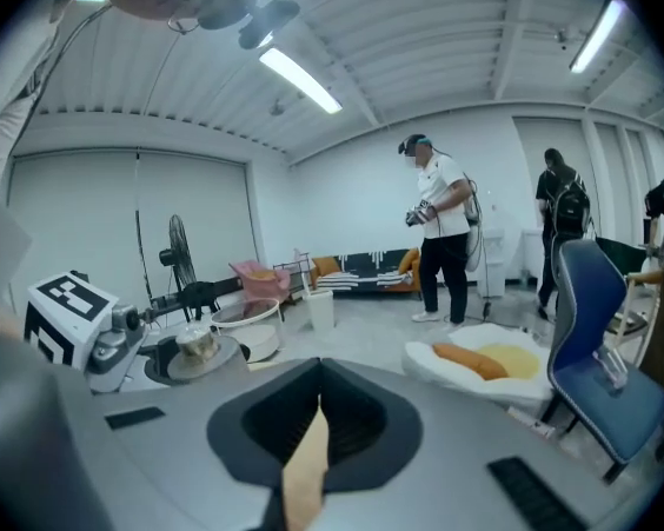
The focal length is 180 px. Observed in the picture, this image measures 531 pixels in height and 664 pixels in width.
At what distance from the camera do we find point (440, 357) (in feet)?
2.182

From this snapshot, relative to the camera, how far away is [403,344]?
54.92 inches

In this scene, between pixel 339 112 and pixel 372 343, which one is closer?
pixel 372 343

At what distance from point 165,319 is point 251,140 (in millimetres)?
3080

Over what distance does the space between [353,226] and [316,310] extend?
6.243 ft

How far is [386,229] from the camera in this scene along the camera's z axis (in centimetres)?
291.1

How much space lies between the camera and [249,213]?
9.498ft

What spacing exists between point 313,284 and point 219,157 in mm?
2633

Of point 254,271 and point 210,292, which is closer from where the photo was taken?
point 210,292

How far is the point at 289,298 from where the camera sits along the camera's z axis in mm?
2920

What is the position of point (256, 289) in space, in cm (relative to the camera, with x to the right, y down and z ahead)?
(-98.9, 30.6, 218.6)

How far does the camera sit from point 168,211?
1789mm

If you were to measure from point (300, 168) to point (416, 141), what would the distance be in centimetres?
282.0

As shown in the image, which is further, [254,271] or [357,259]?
[357,259]

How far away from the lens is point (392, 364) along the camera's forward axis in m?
1.167

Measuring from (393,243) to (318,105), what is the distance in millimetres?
2433

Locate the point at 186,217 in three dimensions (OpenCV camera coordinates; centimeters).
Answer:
(-201.4, -68.8, 200.3)

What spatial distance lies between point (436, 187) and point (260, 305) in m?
1.833

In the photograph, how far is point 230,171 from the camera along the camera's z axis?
2547 millimetres

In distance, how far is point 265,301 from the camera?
5.494ft

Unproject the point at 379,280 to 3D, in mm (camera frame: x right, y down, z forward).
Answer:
(651, 207, 2379)

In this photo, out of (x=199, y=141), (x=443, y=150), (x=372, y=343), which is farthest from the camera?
(x=443, y=150)

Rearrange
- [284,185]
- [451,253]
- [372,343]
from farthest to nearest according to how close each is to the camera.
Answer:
[284,185]
[372,343]
[451,253]
